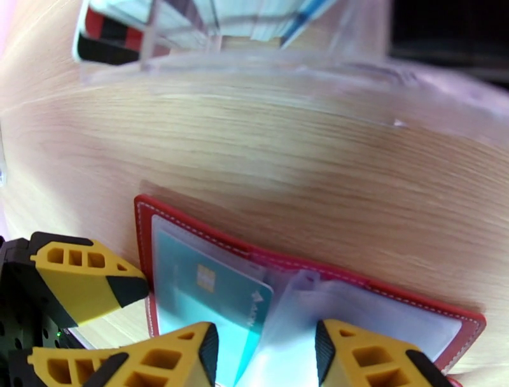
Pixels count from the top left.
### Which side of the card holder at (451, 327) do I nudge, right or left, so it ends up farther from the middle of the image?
left

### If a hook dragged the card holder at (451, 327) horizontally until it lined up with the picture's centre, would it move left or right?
left

